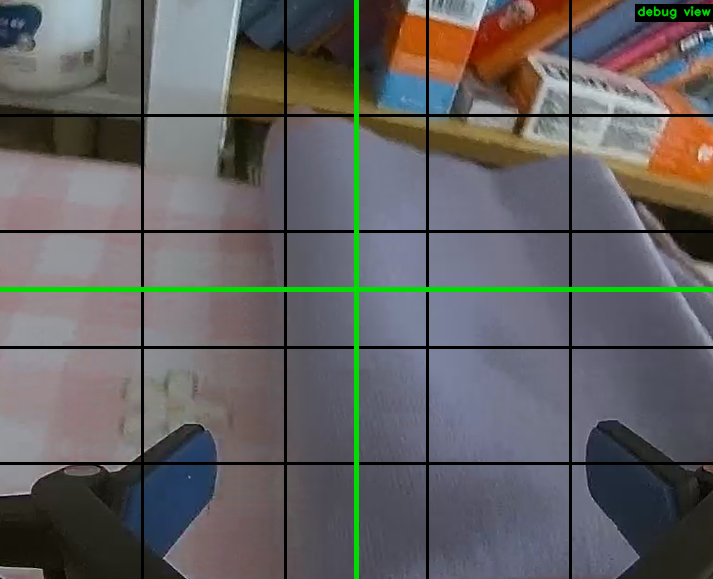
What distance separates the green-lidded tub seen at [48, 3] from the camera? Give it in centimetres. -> about 34.0 cm
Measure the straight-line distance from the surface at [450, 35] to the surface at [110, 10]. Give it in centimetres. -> about 19.7 cm
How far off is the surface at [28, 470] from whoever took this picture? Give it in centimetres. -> about 19.8 cm
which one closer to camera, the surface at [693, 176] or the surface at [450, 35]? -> the surface at [450, 35]
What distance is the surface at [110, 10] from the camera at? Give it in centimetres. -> about 36.2 cm
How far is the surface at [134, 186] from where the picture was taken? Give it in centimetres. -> about 32.9 cm
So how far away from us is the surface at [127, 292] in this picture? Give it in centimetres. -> about 27.1 cm
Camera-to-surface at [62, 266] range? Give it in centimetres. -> about 27.4 cm
